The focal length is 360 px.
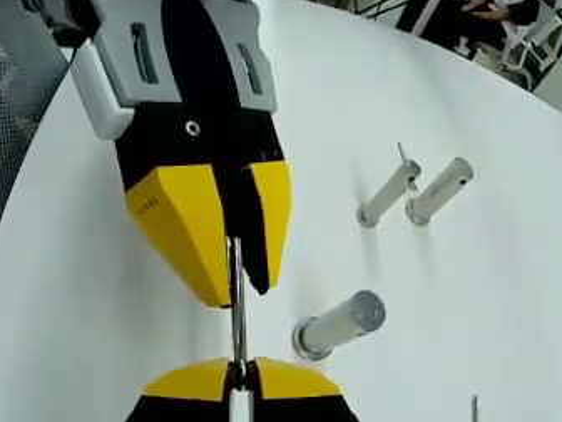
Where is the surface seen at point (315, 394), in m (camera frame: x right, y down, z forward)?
(0.011, 0.048, 0.085)

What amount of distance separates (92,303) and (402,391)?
0.641 ft

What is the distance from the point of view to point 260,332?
0.19 m

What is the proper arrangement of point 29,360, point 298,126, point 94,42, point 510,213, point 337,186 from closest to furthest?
point 94,42 → point 29,360 → point 337,186 → point 298,126 → point 510,213

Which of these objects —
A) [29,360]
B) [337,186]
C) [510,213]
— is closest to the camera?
[29,360]

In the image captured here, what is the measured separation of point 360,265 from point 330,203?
51 mm

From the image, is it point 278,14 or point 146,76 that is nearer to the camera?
point 146,76

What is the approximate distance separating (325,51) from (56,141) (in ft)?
0.99

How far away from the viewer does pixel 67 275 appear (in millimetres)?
173

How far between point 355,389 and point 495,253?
0.658 ft

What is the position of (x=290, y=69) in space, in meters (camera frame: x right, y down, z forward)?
(0.013, -0.141, 0.337)

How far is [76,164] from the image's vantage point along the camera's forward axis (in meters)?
0.21

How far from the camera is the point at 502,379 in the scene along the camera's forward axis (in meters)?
0.23

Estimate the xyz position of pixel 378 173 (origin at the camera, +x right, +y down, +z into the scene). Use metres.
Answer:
(0.084, -0.031, 0.293)

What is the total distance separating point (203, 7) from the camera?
13.0 centimetres

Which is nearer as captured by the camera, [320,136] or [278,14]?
[320,136]

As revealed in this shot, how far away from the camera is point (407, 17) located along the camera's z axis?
0.67m

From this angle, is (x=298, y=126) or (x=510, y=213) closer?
(x=298, y=126)

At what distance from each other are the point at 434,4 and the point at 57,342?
2256 mm

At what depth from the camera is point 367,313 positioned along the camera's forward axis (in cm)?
14.8

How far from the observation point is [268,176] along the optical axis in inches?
5.08

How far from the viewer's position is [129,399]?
0.495 feet

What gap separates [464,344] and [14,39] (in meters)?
0.43
